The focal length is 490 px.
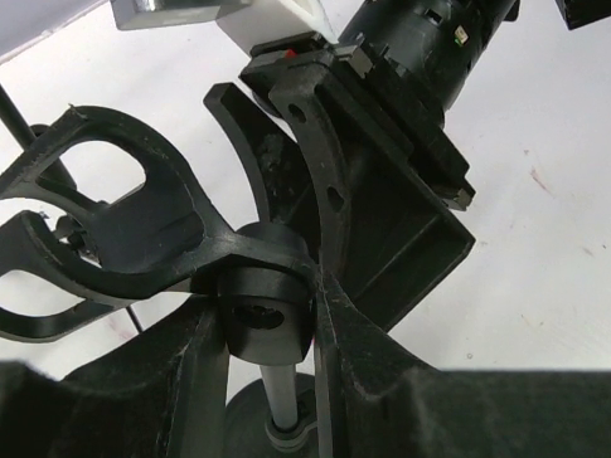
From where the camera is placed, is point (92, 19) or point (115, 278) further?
point (92, 19)

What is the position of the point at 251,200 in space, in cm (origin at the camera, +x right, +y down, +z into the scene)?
(-5.2, -2.7, 47.0)

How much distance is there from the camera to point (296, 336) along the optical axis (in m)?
0.121

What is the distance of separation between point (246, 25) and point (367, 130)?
6.4 cm

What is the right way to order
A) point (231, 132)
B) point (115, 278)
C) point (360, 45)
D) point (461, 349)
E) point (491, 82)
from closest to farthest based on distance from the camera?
1. point (115, 278)
2. point (360, 45)
3. point (231, 132)
4. point (461, 349)
5. point (491, 82)

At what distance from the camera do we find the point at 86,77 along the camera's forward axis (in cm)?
54.8

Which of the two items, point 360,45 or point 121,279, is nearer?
point 121,279

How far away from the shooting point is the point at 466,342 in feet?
1.329

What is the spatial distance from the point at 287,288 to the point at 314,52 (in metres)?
0.090

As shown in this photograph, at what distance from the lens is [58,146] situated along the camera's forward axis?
0.095 meters

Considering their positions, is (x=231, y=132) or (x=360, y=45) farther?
(x=231, y=132)

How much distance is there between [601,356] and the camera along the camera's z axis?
402 mm

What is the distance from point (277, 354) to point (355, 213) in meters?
0.071

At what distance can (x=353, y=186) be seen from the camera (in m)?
0.176

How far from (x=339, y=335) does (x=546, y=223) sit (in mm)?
430

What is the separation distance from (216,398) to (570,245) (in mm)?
436

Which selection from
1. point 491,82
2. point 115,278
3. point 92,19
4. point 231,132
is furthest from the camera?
point 92,19

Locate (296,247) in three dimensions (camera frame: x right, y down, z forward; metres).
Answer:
(-0.002, 0.004, 0.115)

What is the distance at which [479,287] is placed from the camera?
1.410ft

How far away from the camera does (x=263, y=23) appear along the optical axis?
0.177 meters

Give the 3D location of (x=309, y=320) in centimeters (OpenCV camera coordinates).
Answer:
(0.1, 2.2, 11.9)

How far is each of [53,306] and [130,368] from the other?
0.387 meters

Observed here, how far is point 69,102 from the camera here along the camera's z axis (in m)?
0.529
